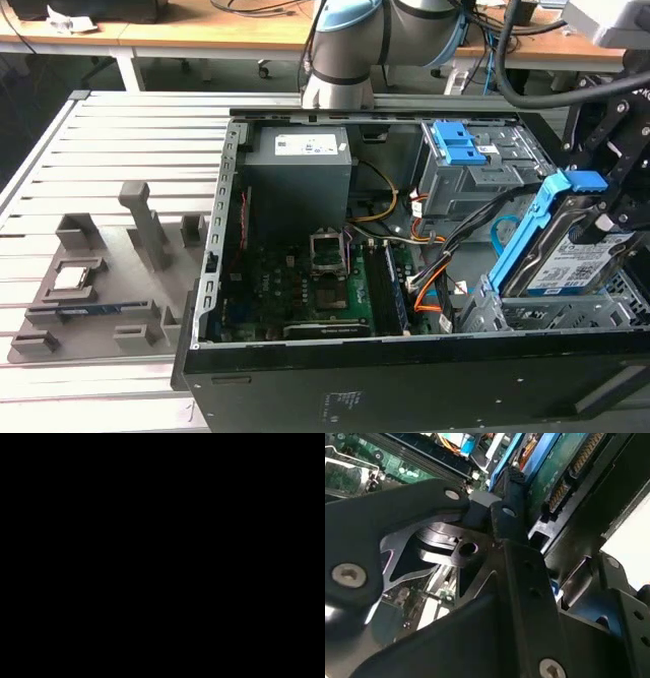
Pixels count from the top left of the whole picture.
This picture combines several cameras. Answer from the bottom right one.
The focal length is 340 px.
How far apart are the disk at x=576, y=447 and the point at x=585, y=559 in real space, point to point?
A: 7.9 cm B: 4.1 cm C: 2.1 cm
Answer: B
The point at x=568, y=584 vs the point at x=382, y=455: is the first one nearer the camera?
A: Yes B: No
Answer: A
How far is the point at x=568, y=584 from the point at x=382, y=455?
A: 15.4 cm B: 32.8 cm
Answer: B
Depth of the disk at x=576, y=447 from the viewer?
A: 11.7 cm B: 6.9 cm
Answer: A
